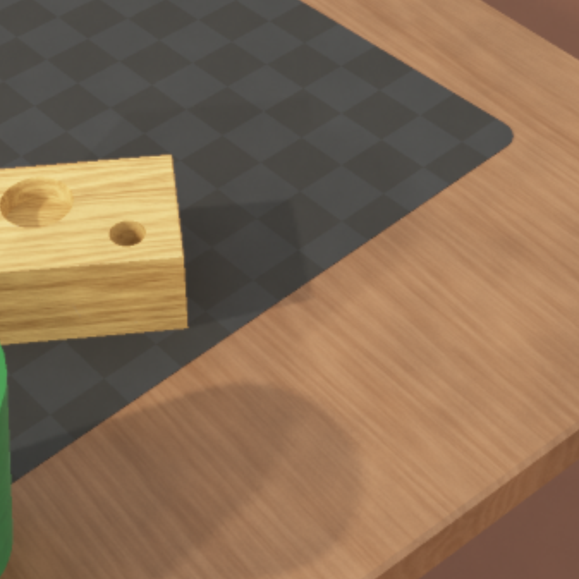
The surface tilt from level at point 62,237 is 0 degrees.
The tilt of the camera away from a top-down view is 43 degrees.
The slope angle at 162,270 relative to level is 90 degrees.
